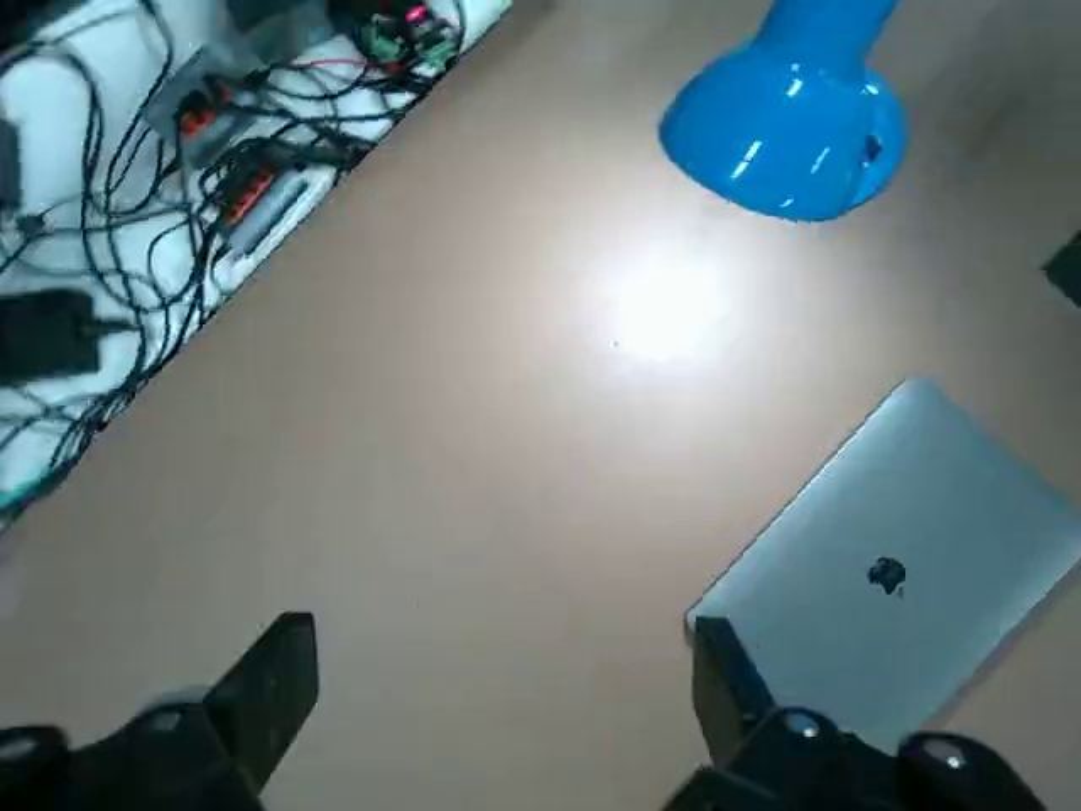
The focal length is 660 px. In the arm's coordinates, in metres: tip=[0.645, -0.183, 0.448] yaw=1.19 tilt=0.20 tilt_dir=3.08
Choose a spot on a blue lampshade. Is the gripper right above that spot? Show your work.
Blue lampshade: at (786, 127)
Where the gripper would land: (573, 500)
Gap right in the picture: about 0.110 m
Gap up in the picture: about 0.195 m
Picture right, in the arm's axes = (cos(yaw), sin(yaw)) = (cos(1.19), sin(1.19)) = (0.372, 0.928)
Picture up, in the arm's axes = (-sin(yaw), cos(yaw)) = (-0.928, 0.372)
Move = gap right * picture right + gap up * picture up = 0.110 * (0.372, 0.928) + 0.195 * (-0.928, 0.372) = (-0.140, 0.175) m
Target = tip + move = (0.645, -0.183) + (-0.140, 0.175) = (0.505, -0.008) m
Length of the move = sqrt((-0.140)^2 + 0.175^2) = 0.224 m
Lined up (within 0.02 m)? 0.224 >= 0.02, so no
